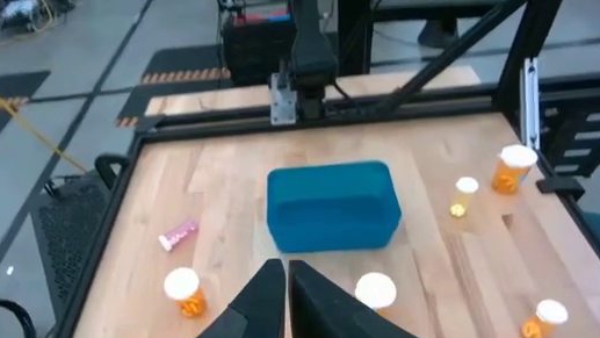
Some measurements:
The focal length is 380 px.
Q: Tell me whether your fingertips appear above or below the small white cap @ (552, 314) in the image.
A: Above.
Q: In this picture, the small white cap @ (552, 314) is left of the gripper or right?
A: Right.
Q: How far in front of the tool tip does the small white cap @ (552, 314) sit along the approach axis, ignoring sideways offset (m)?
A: Approx. 0.240 metres.
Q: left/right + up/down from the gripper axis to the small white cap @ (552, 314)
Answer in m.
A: Right 0.309 metres, then down 0.181 metres.
